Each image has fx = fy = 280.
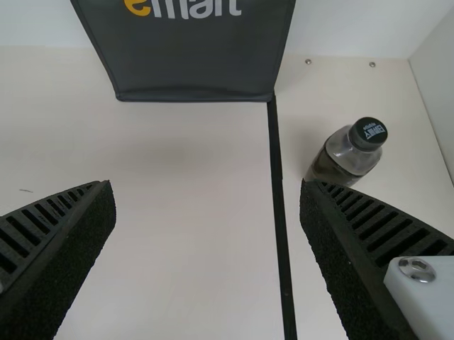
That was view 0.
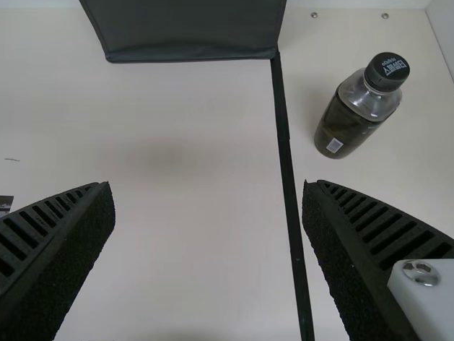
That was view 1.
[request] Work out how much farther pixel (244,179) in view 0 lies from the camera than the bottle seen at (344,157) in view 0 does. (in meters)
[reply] 0.117m
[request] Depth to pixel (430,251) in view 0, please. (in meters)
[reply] 0.072m
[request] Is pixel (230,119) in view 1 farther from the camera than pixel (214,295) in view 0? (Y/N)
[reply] Y
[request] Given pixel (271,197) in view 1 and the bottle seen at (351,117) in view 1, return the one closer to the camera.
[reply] the bottle seen at (351,117) in view 1
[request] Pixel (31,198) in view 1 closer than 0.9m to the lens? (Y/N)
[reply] Y
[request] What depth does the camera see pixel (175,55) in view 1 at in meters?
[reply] 0.482m
